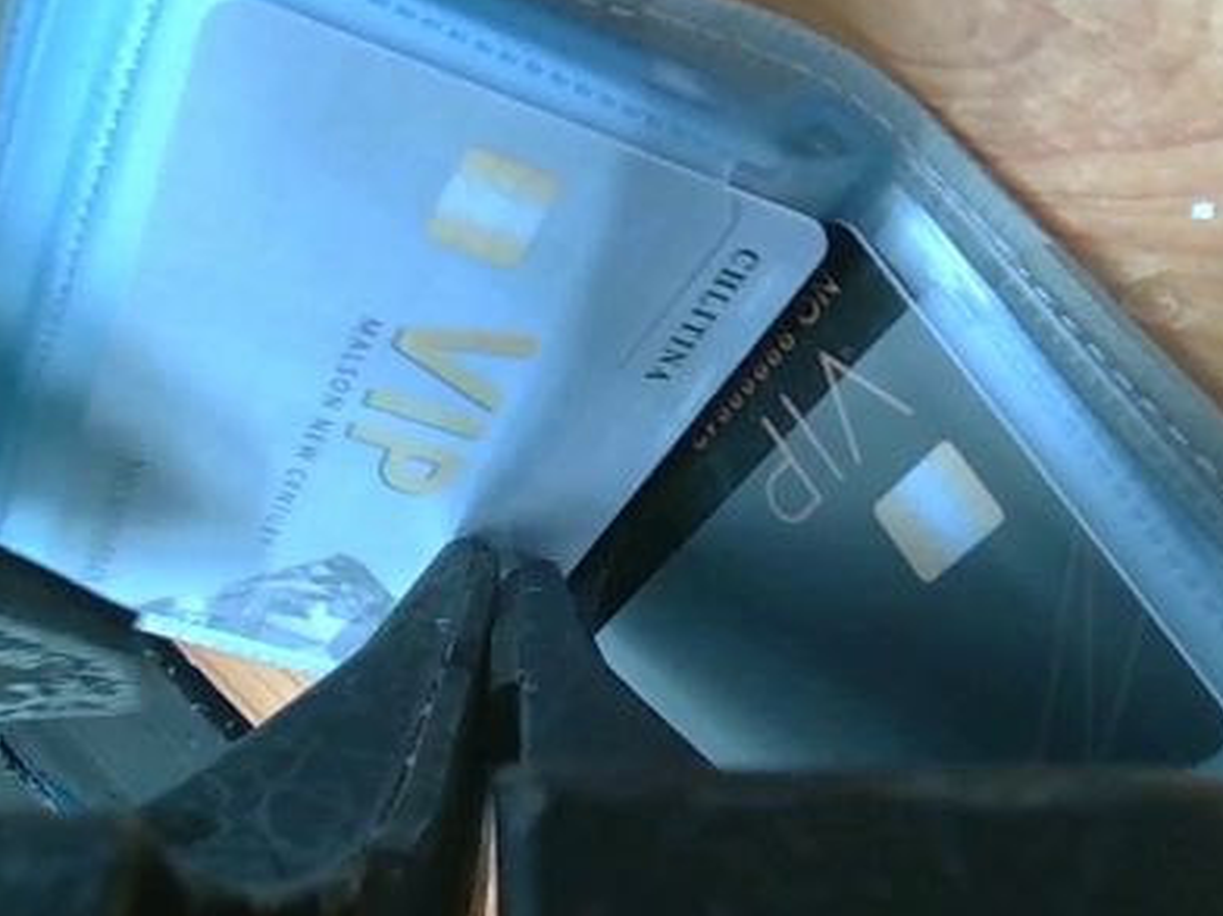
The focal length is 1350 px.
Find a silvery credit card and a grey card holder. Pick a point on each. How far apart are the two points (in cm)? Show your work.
Silvery credit card: pixel (442, 301), depth ≈ 12.4 cm
Grey card holder: pixel (958, 558), depth ≈ 11.6 cm
Difference in the image plane ≈ 5.1 cm
Depth difference = 12.4 - 11.6 = 0.8 cm
Total distance = sqrt(difference in the image plane^2 + depth difference^2) = sqrt(5.1^2 + 0.8^2) = 5.2 cm
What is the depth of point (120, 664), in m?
0.13
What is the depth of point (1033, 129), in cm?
11.1
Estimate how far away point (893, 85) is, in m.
0.12
